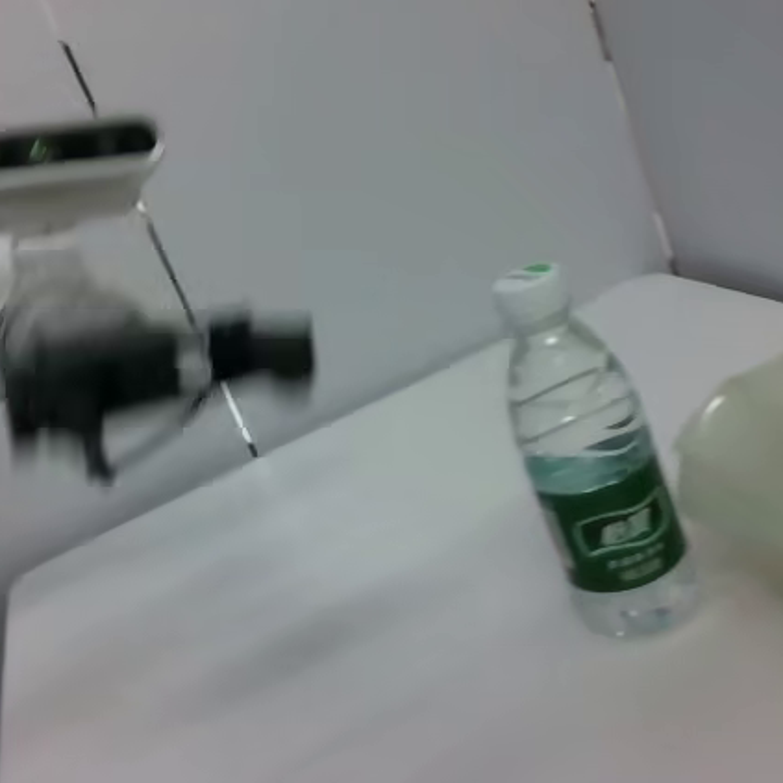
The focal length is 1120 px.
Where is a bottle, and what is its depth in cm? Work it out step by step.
Location: (593, 471)
Edges: (526, 266), (649, 633)
Apparent size = √((649 − 526)² + (633 − 266)²) = 387 px
Real size ≈ 18.2 cm
Depth = focal length × real size ÷ apparent size = 1120 × 18.2 ÷ 387 = 52.7 cm
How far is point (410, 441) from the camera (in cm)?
84.3
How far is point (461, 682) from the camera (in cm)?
54.8
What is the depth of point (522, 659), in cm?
54.7
